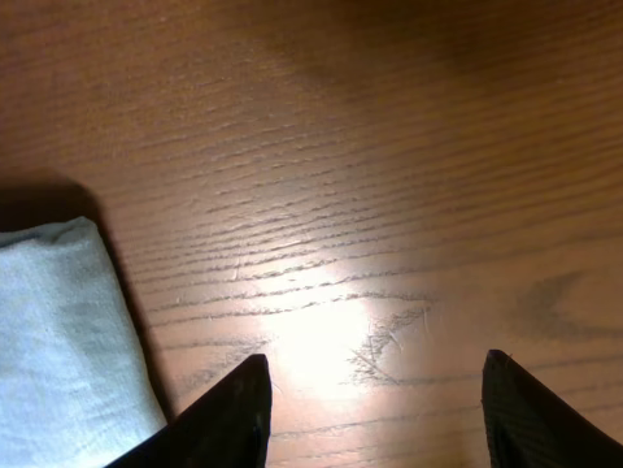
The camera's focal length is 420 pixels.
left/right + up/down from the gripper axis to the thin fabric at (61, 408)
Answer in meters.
It's 0.14 m to the left and 0.08 m down.

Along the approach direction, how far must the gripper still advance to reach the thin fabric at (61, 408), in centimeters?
Something like 6 cm.

